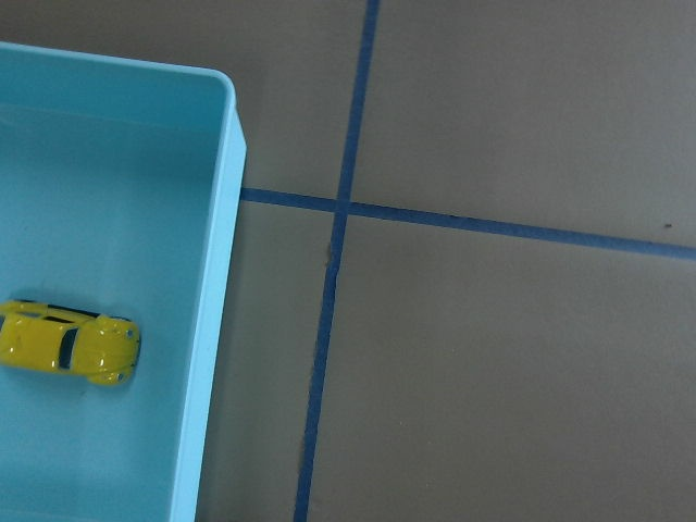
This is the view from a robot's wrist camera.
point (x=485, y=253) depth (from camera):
39.2cm
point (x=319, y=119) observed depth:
39.5cm
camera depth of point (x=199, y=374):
32.9cm
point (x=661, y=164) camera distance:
39.7cm
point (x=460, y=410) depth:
38.6cm
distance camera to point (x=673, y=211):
39.5cm
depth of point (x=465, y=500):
38.3cm
